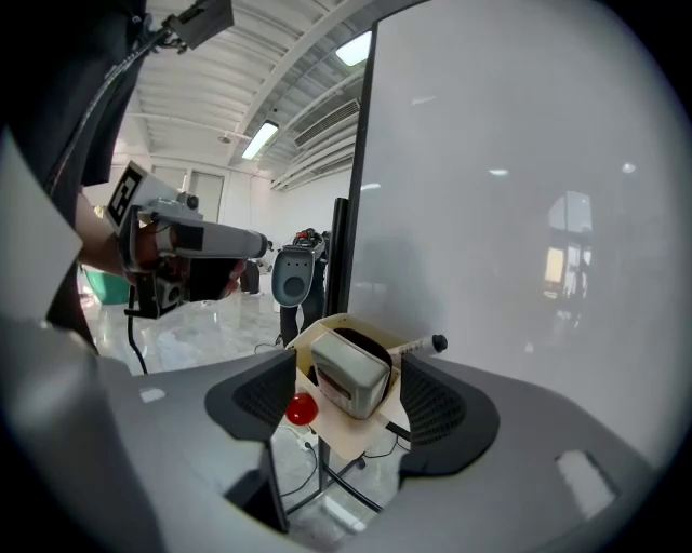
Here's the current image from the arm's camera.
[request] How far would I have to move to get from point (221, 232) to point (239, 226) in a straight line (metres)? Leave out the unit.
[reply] 4.20
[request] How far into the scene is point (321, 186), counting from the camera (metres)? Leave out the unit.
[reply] 2.78
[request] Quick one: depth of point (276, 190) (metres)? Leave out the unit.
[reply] 3.69
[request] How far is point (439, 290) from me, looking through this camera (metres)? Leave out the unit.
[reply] 0.16
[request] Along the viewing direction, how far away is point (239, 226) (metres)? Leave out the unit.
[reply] 3.34
